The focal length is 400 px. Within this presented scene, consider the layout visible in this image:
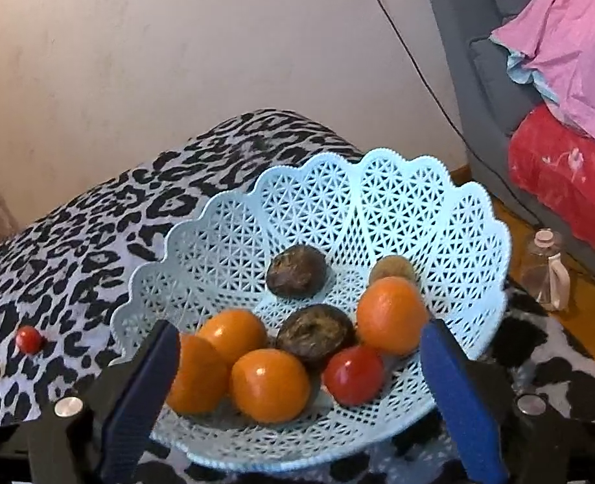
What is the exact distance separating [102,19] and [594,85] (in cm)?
139.4

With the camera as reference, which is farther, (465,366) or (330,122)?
(330,122)

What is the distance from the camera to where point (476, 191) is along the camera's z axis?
7.50 inches

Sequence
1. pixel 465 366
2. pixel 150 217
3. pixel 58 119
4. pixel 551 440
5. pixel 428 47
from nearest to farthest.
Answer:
pixel 551 440, pixel 465 366, pixel 150 217, pixel 58 119, pixel 428 47

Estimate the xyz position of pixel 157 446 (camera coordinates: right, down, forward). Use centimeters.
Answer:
(-7.8, 11.6, 19.4)

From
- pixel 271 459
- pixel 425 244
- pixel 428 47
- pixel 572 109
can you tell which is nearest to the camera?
pixel 271 459

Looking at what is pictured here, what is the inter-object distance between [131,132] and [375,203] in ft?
3.777

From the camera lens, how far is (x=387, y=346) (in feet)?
0.590

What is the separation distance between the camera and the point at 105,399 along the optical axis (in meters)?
0.075

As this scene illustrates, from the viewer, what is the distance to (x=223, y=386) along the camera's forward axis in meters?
0.176

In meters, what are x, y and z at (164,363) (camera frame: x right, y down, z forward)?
(-0.035, 0.032, 0.099)

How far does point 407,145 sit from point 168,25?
0.923 metres

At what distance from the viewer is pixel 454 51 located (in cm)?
117.1

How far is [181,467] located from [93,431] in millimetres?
140

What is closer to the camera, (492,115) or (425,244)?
(425,244)

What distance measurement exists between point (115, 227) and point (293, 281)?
0.976ft

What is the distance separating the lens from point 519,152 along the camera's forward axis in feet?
3.457

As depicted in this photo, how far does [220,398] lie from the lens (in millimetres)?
176

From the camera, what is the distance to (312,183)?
28.3 cm

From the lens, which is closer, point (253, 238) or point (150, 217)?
point (253, 238)

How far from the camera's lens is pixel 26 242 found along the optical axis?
20.78 inches

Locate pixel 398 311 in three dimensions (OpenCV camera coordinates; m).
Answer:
(0.046, 0.032, 0.179)

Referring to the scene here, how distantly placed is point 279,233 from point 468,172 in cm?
140.0
